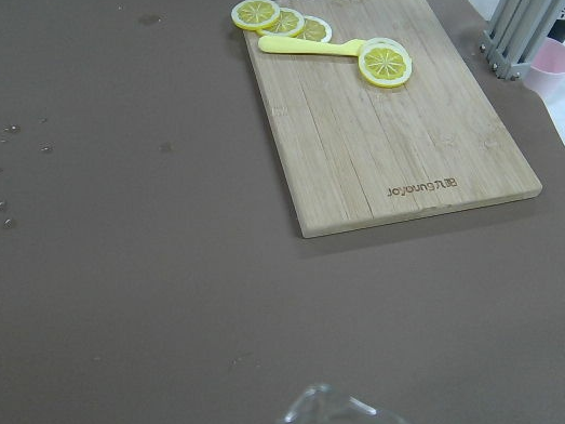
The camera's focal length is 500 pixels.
Operator: Measure how far the spot at (282, 135) and the spot at (336, 74) are from each other.
A: 0.24m
B: 0.02m
C: 0.05m
D: 0.11m
Robot: D
Operator: Estimate depth: the spot at (282, 135).
A: 0.11m
B: 0.30m
C: 0.50m
D: 0.18m
Robot: C
Operator: How far into the scene is the spot at (380, 35), counting from the camera?
A: 0.59m
B: 0.95m
Robot: A
Operator: what is distance of the spot at (255, 249) to the camera
A: 0.44m
B: 0.93m
Robot: A
Operator: Is the spot at (336, 74) more in the foreground than the spot at (340, 193)?
A: No
B: Yes
Robot: A
Operator: What's the depth to the spot at (27, 241)?
A: 0.44m
B: 0.26m
Robot: A
Operator: distance camera the spot at (210, 54)
A: 0.17m
B: 1.08m
C: 0.58m
D: 0.31m
Robot: C
Operator: What's the straight distance from the spot at (210, 54) over to the spot at (255, 249)?
A: 0.52m
B: 0.26m
Robot: B
